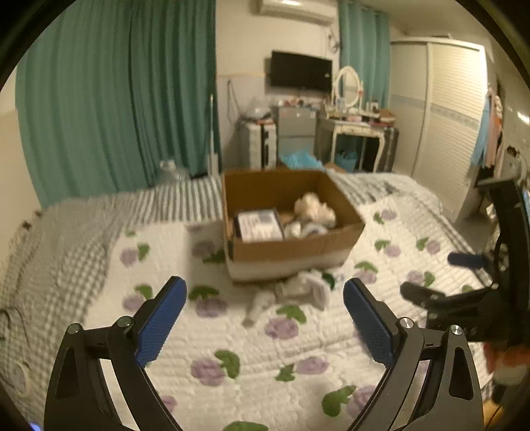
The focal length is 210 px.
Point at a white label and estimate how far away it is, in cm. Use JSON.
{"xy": [260, 225], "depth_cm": 35.1}
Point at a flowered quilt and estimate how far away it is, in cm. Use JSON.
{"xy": [232, 338], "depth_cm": 25.4}
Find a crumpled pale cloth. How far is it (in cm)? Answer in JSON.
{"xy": [298, 290], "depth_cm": 30.6}
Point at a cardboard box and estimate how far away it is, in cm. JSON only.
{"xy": [291, 245], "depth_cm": 27.1}
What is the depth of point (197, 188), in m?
0.558
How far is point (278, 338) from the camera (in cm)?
25.1
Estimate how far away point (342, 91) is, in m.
1.902
